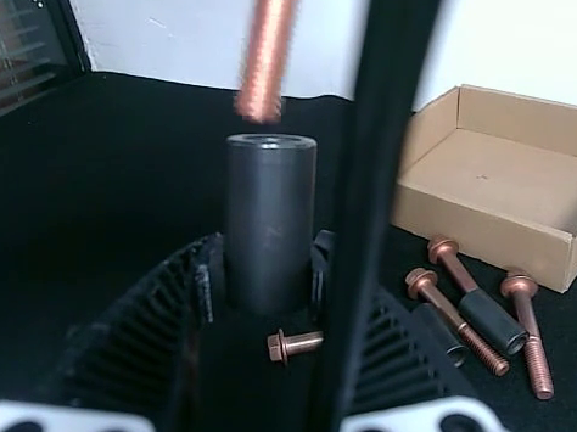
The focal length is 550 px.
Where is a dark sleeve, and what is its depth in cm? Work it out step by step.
Pixel: (270, 217)
Edge pixels: (267, 314), (272, 134)
Size in pixels = sqrt((272 - 267)**2 + (314 - 134)**2) = 180 px
Real size ~ 3.9 cm
Depth = focal length * real size / size in pixels = 550 * 3.9 / 180 = 11.9 cm
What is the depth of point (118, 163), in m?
0.485
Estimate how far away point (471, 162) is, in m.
0.424
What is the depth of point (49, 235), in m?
0.401
